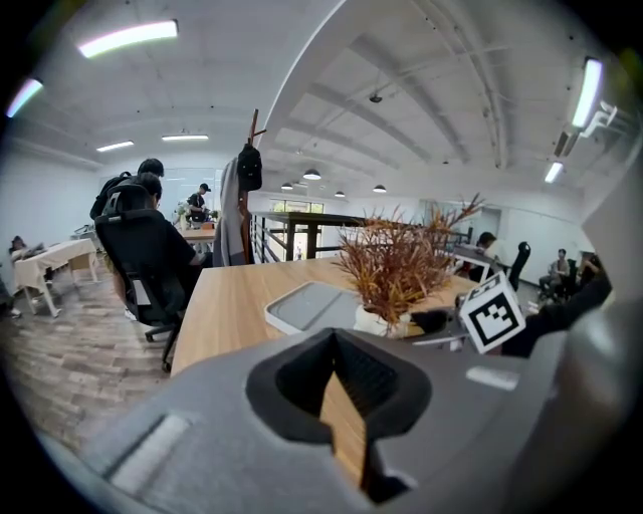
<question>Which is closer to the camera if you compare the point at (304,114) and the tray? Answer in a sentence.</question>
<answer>The tray is closer to the camera.</answer>
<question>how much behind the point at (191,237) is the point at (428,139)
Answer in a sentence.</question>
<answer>Depth difference is 2.09 meters.</answer>
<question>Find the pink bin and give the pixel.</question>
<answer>I can't tell, because I don't see any pink bin.</answer>
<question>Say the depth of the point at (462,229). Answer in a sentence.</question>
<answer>The point at (462,229) sits about 4.46 meters away.</answer>
